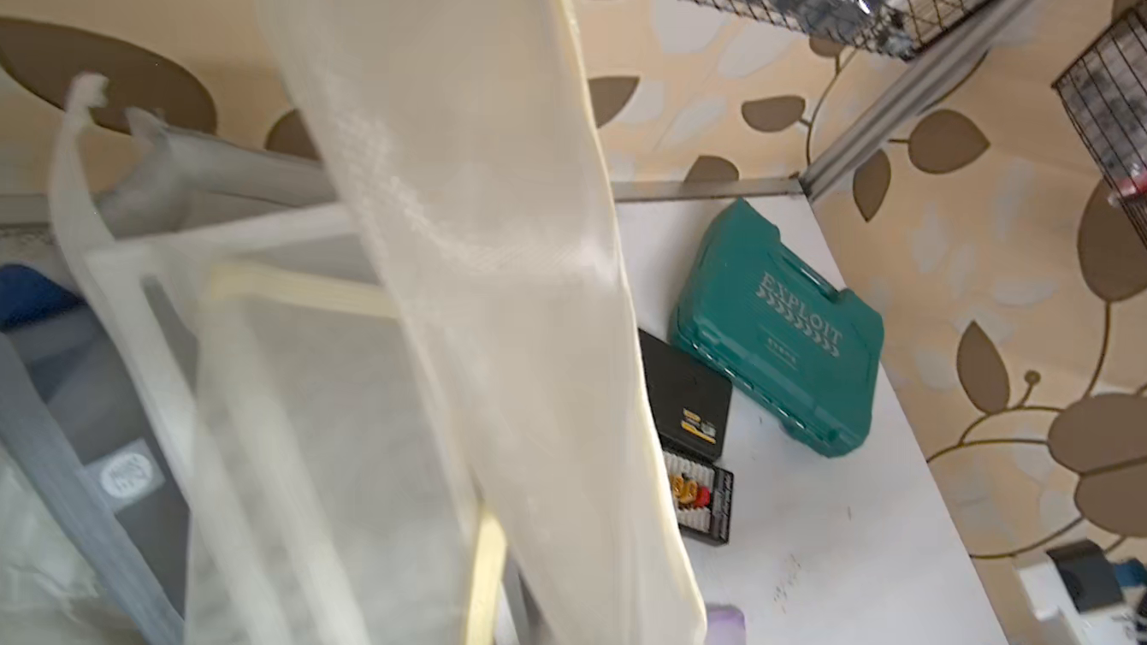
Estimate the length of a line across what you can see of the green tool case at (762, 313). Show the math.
Physical size ≈ 23.8 cm
Opposite edges: (696, 263), (873, 398)
Size in pixels = √((873 − 696)² + (398 − 263)²) = 223 px
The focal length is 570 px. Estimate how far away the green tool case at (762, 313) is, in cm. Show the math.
Depth = focal length × physical size / size in pixels = 570 × 23.8 / 223 = 60.8 cm
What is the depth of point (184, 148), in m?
0.208
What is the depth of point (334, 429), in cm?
22.6
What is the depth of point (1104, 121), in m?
0.451
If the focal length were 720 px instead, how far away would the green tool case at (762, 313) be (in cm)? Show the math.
Depth = focal length × physical size / size in pixels = 720 × 23.8 / 223 = 76.8 cm
